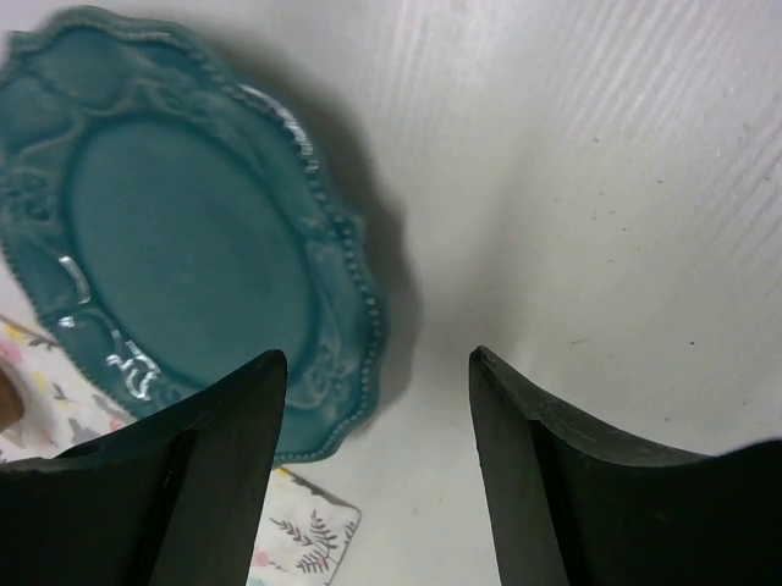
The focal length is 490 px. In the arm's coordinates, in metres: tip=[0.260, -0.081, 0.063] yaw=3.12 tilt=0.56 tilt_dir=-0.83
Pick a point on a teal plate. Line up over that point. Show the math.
Teal plate: pixel (180, 238)
Spot straight below the gripper: (422, 301)
Error right in the picture ≈ -0.103 m
Error up in the picture ≈ 0.016 m
Picture right, in the arm's axes = (cos(yaw), sin(yaw)) = (cos(3.12), sin(3.12)) = (-1.000, 0.022)
Picture up, in the arm's axes = (-sin(yaw), cos(yaw)) = (-0.022, -1.000)
Move = error right · picture right + error up · picture up = -0.103 · (-1.000, 0.022) + 0.016 · (-0.022, -1.000) = (0.103, -0.018) m
New position = tip + move = (0.260, -0.081) + (0.103, -0.018) = (0.363, -0.099) m
Length of the move = √(0.103² + (-0.018)²) = 0.105 m
Lined up to begin with (within 0.02 m)? 0.105 ≥ 0.02, so no
